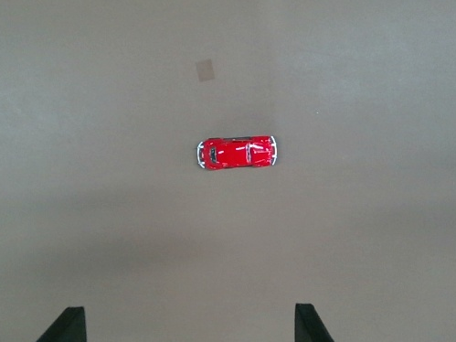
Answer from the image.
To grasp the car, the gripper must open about 4.4 cm.
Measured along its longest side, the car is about 11.8 cm.
